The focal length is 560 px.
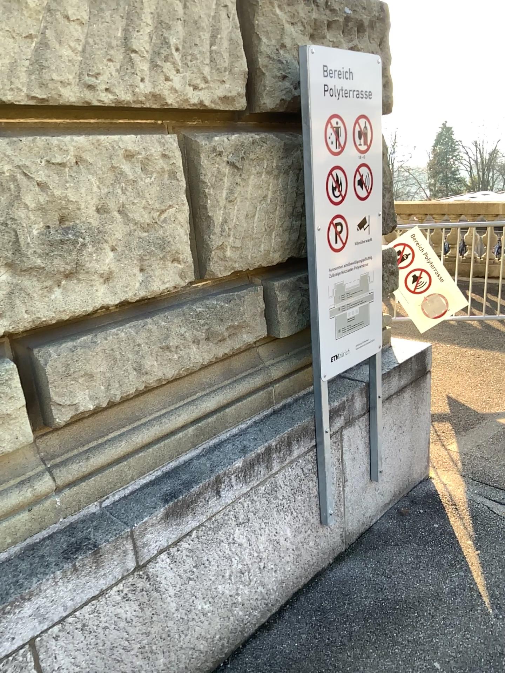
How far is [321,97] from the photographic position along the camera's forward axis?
1.84 metres

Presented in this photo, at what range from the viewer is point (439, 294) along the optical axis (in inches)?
186

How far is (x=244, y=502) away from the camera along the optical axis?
1845 millimetres

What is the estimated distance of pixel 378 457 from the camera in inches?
95.9

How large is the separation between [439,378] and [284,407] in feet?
8.28

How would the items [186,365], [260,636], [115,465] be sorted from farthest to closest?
[260,636]
[186,365]
[115,465]

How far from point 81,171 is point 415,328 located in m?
3.89

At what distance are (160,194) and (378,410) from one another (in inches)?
52.2

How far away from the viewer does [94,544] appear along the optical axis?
143 cm

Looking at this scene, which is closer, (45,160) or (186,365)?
(45,160)

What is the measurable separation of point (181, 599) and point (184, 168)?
130cm

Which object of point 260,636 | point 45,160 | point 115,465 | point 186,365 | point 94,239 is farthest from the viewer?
point 260,636

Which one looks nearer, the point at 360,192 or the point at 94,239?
the point at 94,239

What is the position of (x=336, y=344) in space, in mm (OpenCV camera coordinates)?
(316, 57, 2064)

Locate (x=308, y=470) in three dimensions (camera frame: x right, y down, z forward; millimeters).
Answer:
(211, 530, 2088)

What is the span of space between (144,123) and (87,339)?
618 millimetres

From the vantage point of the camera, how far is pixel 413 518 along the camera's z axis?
2555 millimetres

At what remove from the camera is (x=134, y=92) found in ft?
4.81

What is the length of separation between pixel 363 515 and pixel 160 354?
1.33m

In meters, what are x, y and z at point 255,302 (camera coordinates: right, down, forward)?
(0.01, -0.09, 1.95)

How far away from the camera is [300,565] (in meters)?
2.14

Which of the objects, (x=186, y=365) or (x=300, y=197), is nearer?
(x=186, y=365)

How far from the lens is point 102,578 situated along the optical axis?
145 cm
